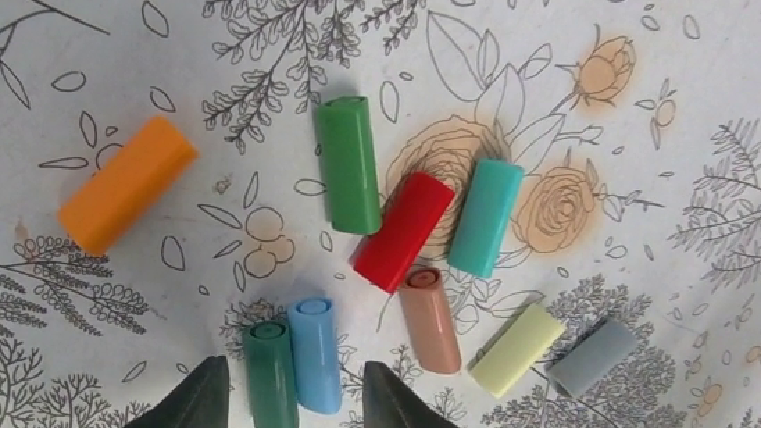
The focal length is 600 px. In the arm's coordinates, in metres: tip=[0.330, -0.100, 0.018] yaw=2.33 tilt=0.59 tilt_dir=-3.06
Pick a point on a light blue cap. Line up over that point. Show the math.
Light blue cap: pixel (490, 198)
Where the gripper would land: (292, 364)
Gap right in the image: about 0.054 m
Gap up in the image: about 0.038 m
Image right, in the arm's axes = (cos(yaw), sin(yaw)) = (cos(2.33), sin(2.33)) = (-0.688, 0.725)
Image up, in the arm's axes = (-sin(yaw), cos(yaw)) = (-0.725, -0.688)
Move = gap right * image right + gap up * image up = 0.054 * (-0.688, 0.725) + 0.038 * (-0.725, -0.688) = (-0.065, 0.013) m
Target = tip + move = (0.330, -0.100) + (-0.065, 0.013) = (0.265, -0.087) m
Length of the move = sqrt((-0.065)^2 + 0.013^2) = 0.066 m
Already lined up (within 0.02 m)? 0.066 >= 0.02, so no
